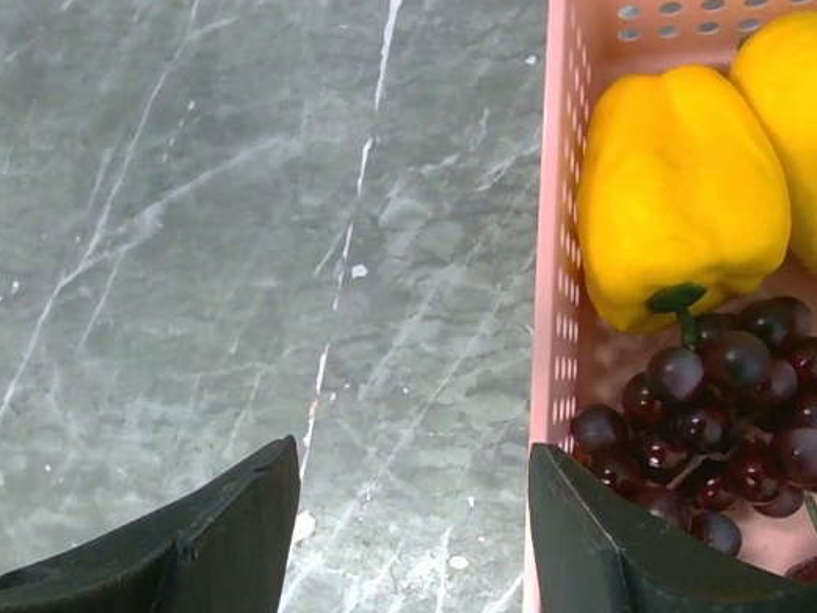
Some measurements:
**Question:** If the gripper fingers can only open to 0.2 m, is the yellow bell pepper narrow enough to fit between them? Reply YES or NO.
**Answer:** YES

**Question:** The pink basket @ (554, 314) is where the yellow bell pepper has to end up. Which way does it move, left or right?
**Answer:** left

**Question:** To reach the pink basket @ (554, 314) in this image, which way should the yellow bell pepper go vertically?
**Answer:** down

